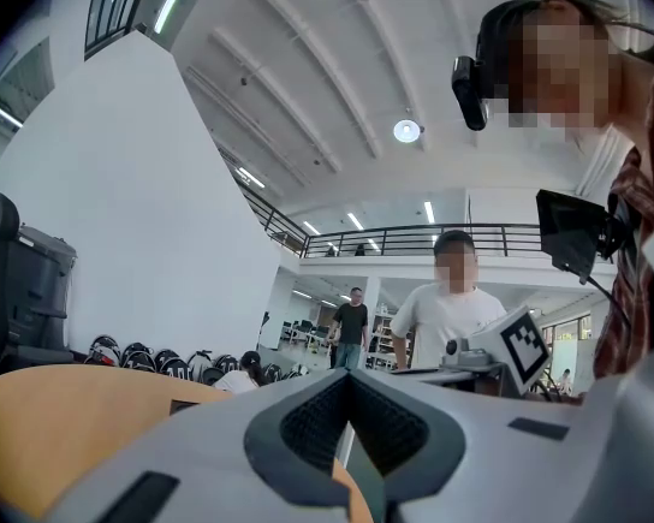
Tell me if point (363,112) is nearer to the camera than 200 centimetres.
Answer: no
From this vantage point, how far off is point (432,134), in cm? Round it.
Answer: 392 centimetres
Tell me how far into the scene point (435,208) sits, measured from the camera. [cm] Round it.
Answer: 515 centimetres
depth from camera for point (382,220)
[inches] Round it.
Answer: 258 inches
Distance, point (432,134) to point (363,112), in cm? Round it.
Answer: 193 centimetres
